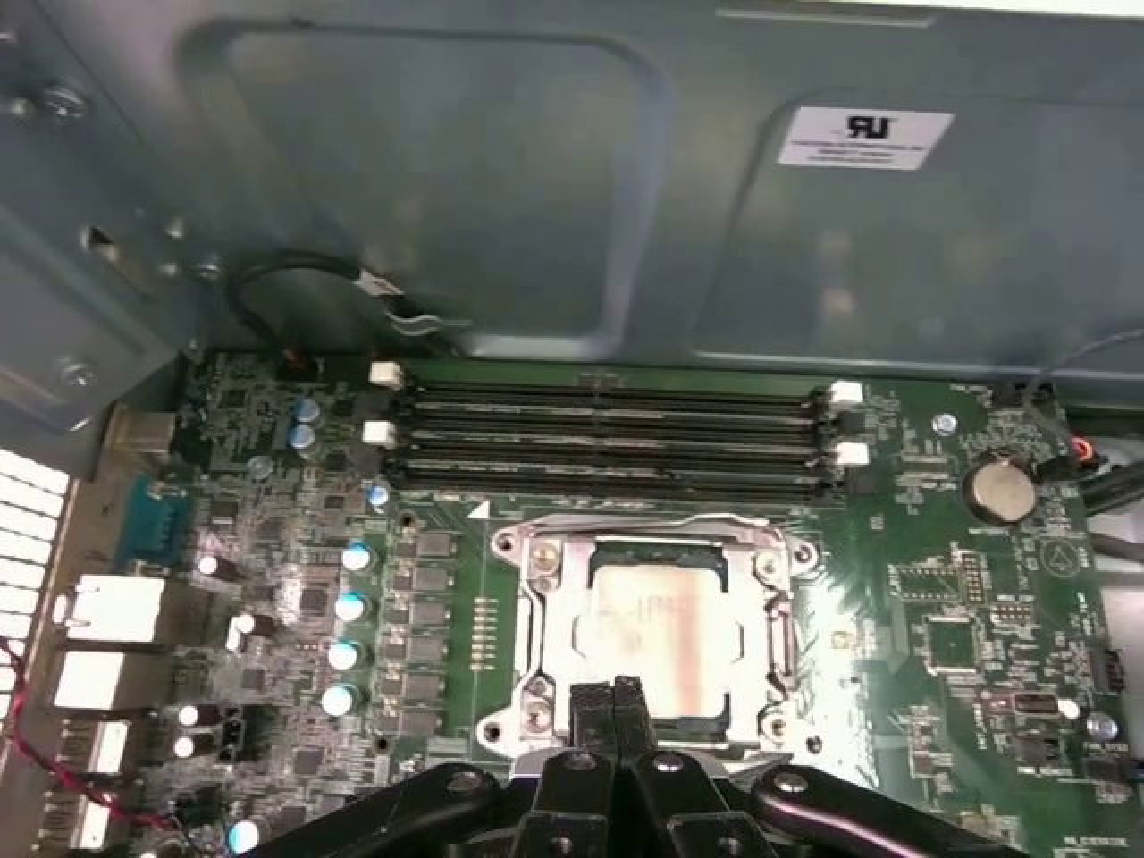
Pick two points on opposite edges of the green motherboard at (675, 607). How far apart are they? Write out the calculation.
Real size ≈ 27.8 cm
Opposite edges: (216, 591), (1106, 622)
Size in the image = √((1106 - 216)² + (622 - 591)²) = 891 px
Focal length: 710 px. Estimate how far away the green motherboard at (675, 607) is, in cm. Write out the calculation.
Distance = focal length · real size / size in the image = 710 · 27.8 / 891 = 22.2 cm
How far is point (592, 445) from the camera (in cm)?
23.2
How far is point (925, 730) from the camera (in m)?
0.209
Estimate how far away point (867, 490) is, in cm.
22.7
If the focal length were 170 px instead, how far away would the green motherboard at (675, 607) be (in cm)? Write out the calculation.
Distance = focal length · real size / size in the image = 170 · 27.8 / 891 = 5.3 cm
